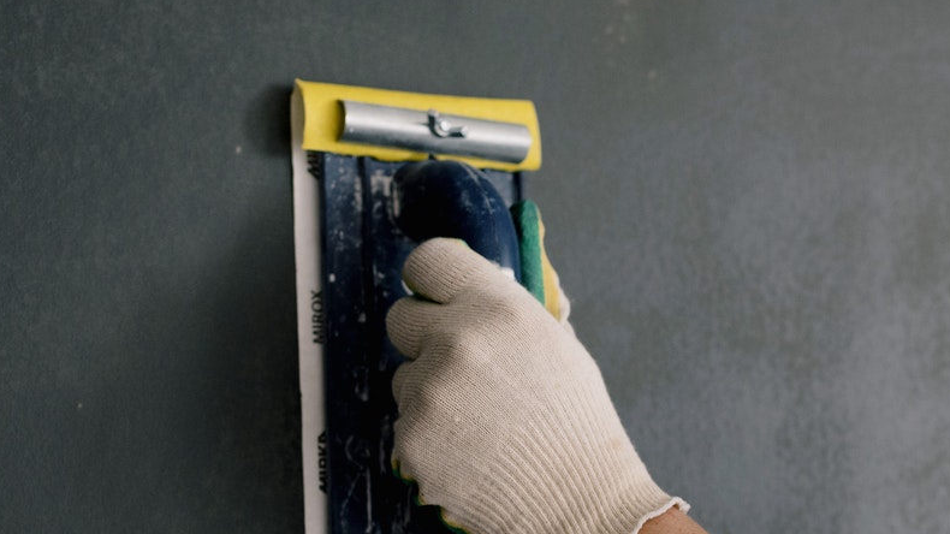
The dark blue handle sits 64 cm from the camera.
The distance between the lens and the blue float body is 68 cm.
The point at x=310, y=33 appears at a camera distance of 68 cm.
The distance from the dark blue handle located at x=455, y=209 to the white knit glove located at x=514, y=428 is 11 cm.
